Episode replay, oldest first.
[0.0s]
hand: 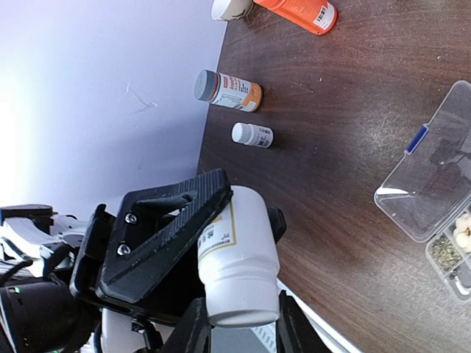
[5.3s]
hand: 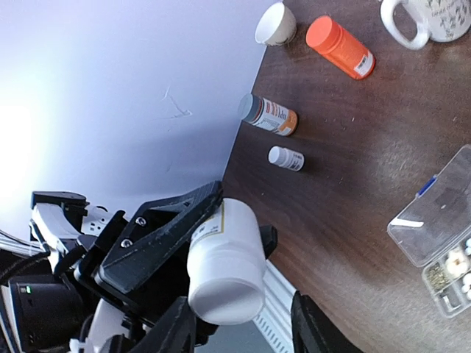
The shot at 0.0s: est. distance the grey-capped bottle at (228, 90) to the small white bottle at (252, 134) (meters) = 0.085
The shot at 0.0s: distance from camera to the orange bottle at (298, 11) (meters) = 0.257
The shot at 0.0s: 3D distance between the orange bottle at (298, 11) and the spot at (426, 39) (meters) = 0.155
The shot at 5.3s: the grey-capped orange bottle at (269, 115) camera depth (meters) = 0.431
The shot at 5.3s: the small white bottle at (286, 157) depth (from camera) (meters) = 0.414
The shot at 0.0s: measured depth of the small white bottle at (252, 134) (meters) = 0.367
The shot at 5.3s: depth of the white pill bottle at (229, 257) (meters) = 0.088
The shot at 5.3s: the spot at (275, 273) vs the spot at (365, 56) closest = spot at (365, 56)
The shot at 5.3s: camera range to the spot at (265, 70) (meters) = 0.615
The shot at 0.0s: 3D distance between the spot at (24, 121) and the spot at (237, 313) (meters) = 0.678
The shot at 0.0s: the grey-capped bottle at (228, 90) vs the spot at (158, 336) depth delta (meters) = 0.257
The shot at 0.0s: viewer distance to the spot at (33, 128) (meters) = 0.470
